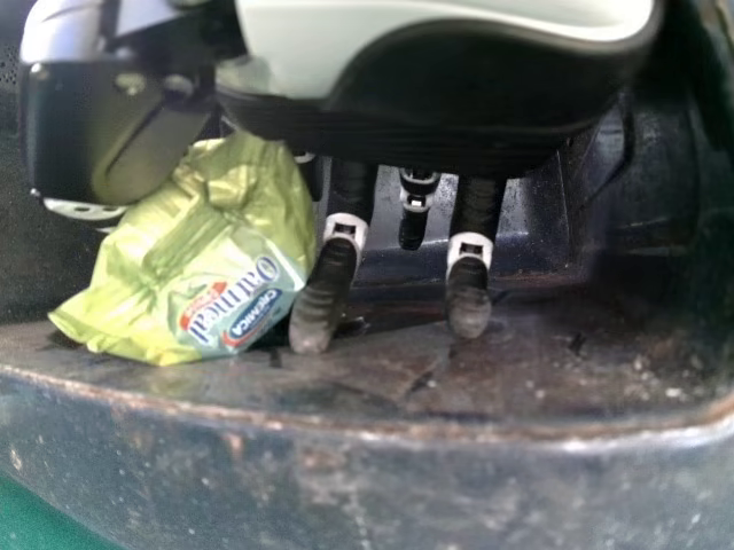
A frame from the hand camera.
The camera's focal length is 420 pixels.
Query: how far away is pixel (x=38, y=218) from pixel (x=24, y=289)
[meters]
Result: 0.050 m
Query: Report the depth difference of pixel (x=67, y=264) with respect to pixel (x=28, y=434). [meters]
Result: That's about 0.170 m.
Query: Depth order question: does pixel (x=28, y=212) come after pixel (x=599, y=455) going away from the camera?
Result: yes
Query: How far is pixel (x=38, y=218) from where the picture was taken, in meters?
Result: It's 0.227 m away.
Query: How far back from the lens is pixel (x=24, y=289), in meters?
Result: Maybe 0.211 m.
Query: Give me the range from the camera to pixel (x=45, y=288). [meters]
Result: Looks like 0.227 m.
